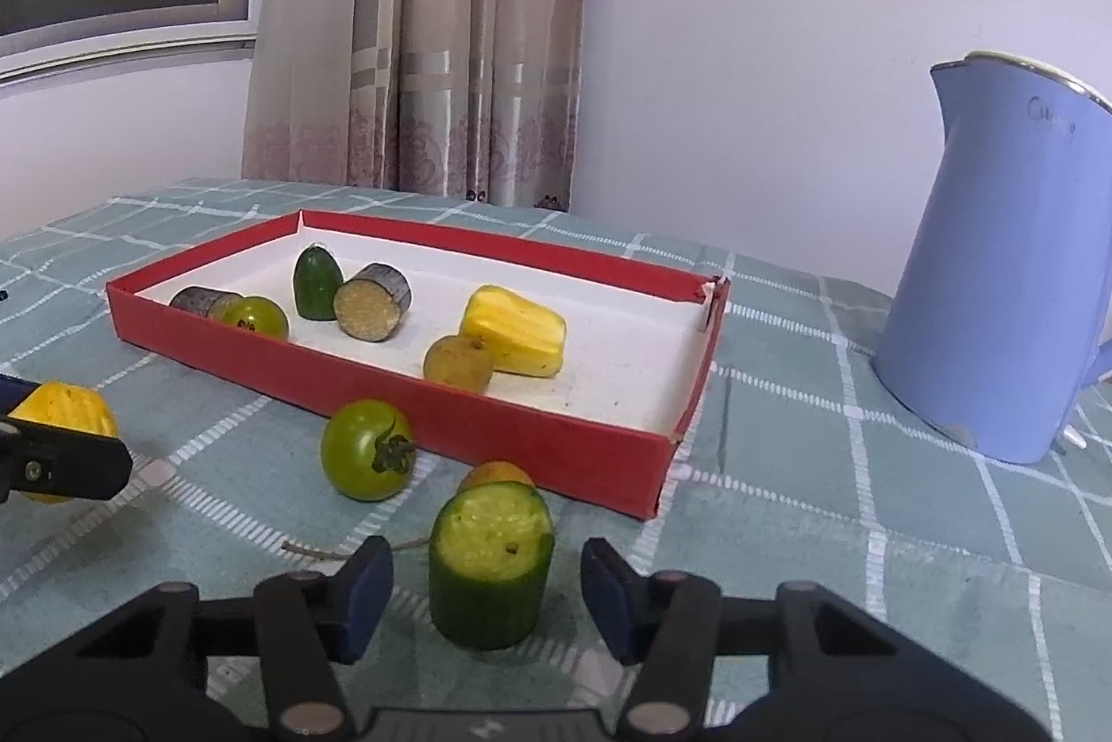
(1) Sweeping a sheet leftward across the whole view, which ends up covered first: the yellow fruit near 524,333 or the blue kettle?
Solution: the blue kettle
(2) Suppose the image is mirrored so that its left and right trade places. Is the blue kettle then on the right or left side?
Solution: left
